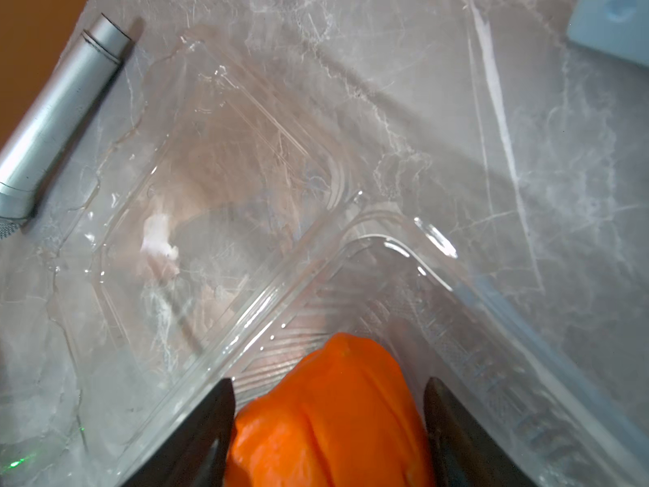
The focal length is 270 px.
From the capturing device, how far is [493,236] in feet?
0.390

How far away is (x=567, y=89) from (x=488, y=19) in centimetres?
5.1

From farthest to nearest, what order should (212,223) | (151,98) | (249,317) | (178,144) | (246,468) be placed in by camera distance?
(151,98), (178,144), (212,223), (249,317), (246,468)

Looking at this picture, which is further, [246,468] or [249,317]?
[249,317]

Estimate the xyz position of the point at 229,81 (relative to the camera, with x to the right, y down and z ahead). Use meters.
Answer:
(-0.070, -0.112, 0.202)

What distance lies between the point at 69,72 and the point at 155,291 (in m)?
0.210

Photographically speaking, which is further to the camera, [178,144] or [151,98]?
[151,98]

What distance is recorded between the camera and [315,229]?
15.6 cm

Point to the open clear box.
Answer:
(437,242)

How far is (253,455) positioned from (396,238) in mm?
100

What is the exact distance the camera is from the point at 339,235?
0.489 feet

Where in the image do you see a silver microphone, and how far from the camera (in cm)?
(46, 126), 25.6 cm

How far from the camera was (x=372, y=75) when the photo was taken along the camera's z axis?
0.154m

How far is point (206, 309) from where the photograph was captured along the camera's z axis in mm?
181

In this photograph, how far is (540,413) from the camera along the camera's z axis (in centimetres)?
10.5

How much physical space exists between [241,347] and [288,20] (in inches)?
8.00

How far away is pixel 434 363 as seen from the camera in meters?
0.122

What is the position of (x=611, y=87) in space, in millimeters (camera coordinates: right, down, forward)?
(118, -60, 108)

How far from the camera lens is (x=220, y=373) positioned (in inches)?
6.65
